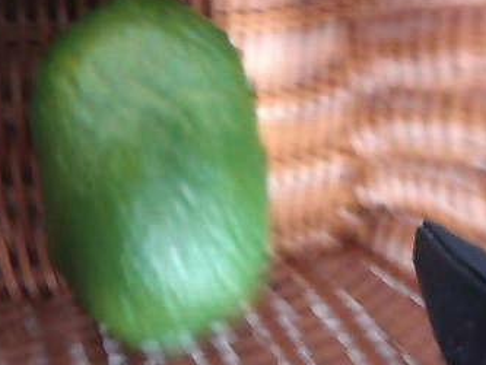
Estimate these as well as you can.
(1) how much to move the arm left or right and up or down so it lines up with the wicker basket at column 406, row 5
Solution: right by 2.4 inches, up by 1.1 inches
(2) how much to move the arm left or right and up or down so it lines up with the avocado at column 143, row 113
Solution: left by 0.3 inches, up by 0.7 inches
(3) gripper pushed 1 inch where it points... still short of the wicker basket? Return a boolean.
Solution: true
